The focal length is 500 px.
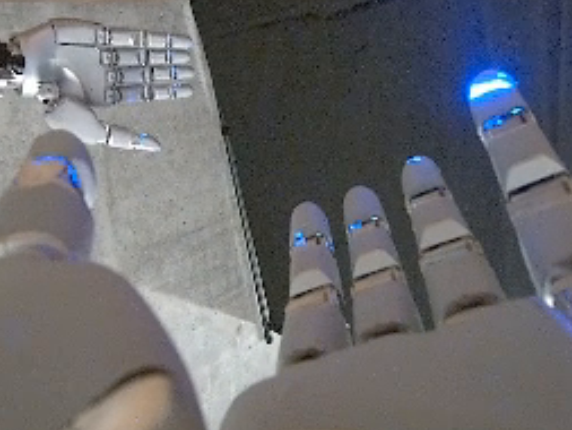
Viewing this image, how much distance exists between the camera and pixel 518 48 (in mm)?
754

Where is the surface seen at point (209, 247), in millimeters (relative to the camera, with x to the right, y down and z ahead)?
(-209, 78, 1306)

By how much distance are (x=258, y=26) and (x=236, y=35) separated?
0.259 feet

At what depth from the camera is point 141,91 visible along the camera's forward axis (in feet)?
2.058

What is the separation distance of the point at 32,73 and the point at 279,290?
3.049 feet

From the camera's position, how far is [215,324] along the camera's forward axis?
1.352m

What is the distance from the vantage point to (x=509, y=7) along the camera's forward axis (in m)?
0.738

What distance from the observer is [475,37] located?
2.569ft

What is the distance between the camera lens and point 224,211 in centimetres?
133.3

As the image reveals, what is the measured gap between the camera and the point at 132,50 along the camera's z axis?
0.606 meters

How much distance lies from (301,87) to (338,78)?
97mm

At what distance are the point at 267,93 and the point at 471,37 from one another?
463 mm

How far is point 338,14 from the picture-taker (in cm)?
91.8

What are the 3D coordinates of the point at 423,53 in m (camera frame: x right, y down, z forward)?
(0.223, -0.247, 0.846)

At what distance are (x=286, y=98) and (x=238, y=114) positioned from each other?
16.8 centimetres

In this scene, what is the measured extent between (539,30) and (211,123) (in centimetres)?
77.0

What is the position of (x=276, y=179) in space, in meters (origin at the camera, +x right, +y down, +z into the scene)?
(-0.028, -0.078, 1.202)

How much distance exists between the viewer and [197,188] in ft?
4.117
